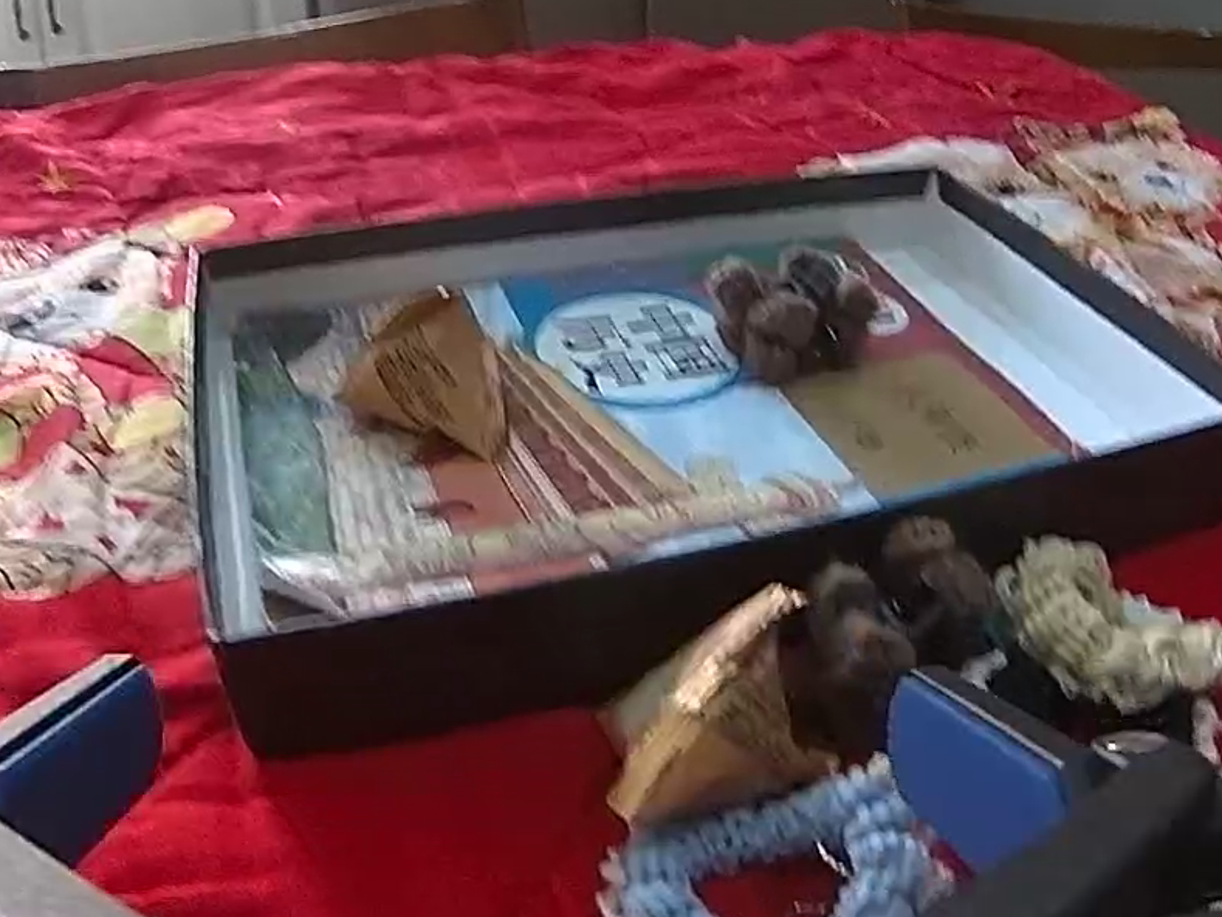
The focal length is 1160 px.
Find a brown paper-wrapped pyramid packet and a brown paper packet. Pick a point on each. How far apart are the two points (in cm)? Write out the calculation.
Brown paper-wrapped pyramid packet: at (426, 375), depth ≈ 35.1 cm
Brown paper packet: at (702, 731), depth ≈ 22.5 cm
Offset in the image plane ≈ 10.0 cm
Depth offset = 35.1 − 22.5 = 12.6 cm
Straight-line distance = √(offset in the image plane² + depth offset²) = √(10.0² + 12.6²) = 16.1 cm
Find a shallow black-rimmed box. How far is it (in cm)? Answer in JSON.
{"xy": [513, 654], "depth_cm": 26.0}
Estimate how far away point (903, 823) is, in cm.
20.6
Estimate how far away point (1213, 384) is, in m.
0.339
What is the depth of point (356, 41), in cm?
89.3
